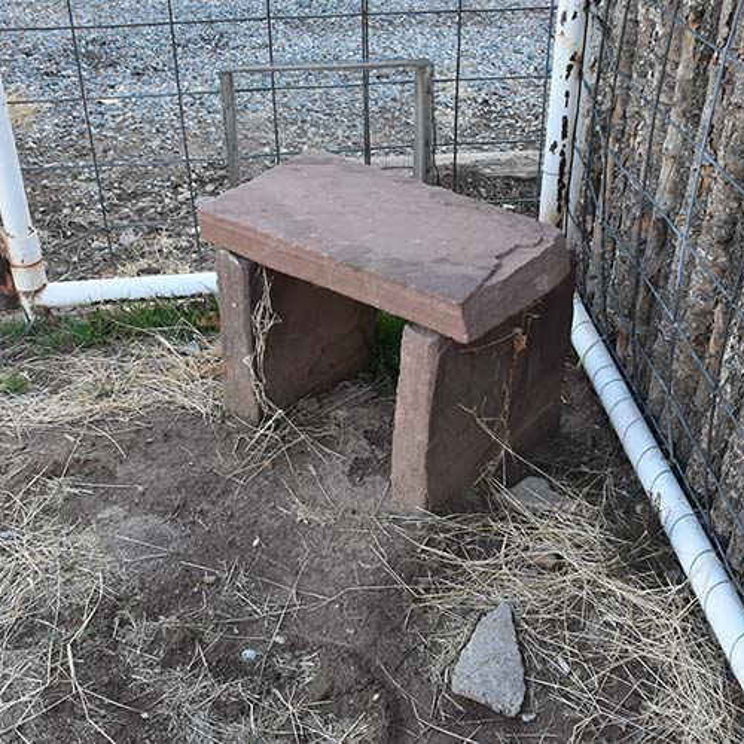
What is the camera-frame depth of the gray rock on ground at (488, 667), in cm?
231.1
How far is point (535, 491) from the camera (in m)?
2.810
